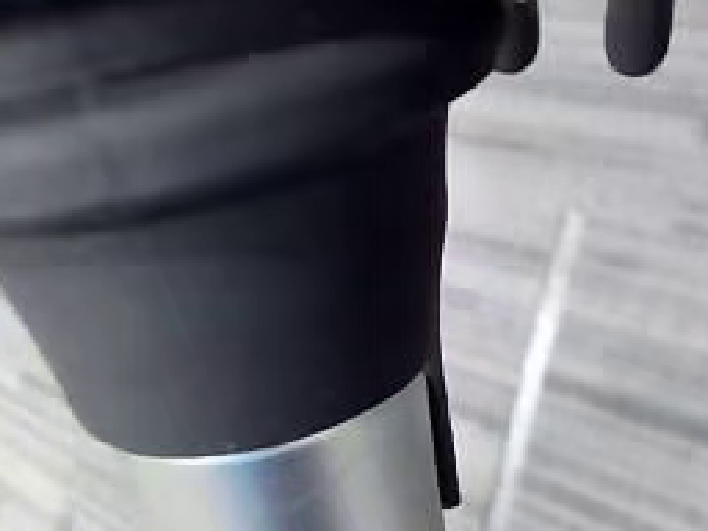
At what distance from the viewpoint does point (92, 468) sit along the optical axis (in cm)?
90.0

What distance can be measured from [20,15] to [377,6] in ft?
0.069

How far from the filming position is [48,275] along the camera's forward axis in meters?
0.063

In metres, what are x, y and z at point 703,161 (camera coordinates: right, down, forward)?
(0.225, -0.067, 0.515)

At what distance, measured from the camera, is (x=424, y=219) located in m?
0.067

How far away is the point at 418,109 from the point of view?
2.40 inches

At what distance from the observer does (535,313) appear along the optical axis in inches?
23.15

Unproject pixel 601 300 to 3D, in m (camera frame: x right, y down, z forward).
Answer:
(0.168, 0.024, 0.556)

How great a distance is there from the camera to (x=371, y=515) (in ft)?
0.234

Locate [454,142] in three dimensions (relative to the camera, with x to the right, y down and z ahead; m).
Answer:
(0.078, -0.093, 0.638)

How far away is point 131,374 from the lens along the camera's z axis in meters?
0.065

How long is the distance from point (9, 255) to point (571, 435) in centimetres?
54.4

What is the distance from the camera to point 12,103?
5.6cm

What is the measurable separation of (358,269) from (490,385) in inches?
22.07

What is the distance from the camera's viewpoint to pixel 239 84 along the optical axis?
0.179ft

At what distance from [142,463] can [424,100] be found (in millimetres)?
36
